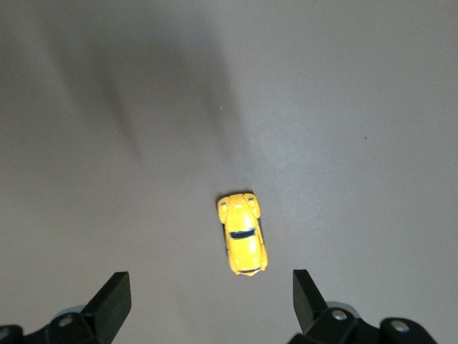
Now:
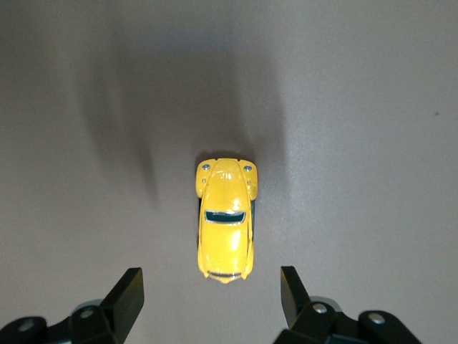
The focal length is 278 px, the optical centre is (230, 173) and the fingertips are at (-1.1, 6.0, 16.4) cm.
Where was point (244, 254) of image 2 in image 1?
[260, 254]
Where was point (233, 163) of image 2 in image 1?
[240, 197]
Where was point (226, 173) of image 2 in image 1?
[237, 205]
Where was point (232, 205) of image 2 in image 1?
[245, 225]
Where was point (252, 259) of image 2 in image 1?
[266, 256]
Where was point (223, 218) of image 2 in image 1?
[242, 235]
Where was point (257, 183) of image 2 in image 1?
[258, 207]
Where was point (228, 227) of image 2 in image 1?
[246, 240]
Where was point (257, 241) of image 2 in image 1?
[267, 244]
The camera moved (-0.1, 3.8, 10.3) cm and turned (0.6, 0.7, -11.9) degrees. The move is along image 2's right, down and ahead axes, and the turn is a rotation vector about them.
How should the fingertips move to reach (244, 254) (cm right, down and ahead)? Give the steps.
Same point in image 1: (260, 254)
Lens distortion: small
Corrected for the turn = (260, 254) rotated by (-0.6, -0.7, 11.9) degrees = (239, 261)
Disparity in y = 261 - 254 = 7 px, too small to triangulate
Estimated depth: about 20.4 cm
Right of the camera = (x - centre x) * depth / focal length = (244 - 230) * 20.4 / 278 = 1.0 cm
Down from the camera = (y - centre y) * depth / focal length = (254 - 173) * 20.4 / 278 = 5.9 cm
Offset = (right, down, depth) - fingertips = (1.0, 5.9, 20.4) - (-1.1, 6.0, 16.4) = (2.1, -0.1, 4.0) cm
Would the fingertips close on that exact spot? no
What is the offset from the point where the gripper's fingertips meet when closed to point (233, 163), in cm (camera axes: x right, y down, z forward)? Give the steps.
Same point in image 1: (240, 197)
Lens distortion: small
Corrected for the turn = (240, 197) rotated by (-0.6, -0.7, 11.9) degrees = (231, 201)
Disparity in y = 201 - 163 = 38 px
Pixels from centre = 201 - 173 = 28 px
Depth = (focal length * move down - pixels from centre * move ahead) / disparity = (278 * 3.8 - 28 * 10.3) / 38 = (1056.4 - 288.4) / 38 = 768 / 38 = 20.2 cm
Right of the camera = (x - centre x) * depth / focal length = (233 - 230) * 20.2 / 278 = 0.2 cm
Down from the camera = (y - centre y) * depth / focal length = (163 - 173) * 20.2 / 278 = -0.7 cm
Offset = (right, down, depth) - fingertips = (0.2, -0.7, 20.2) - (-1.1, 6.0, 16.4) = (1.3, -6.7, 3.8) cm
Would the fingertips close on that exact spot? no
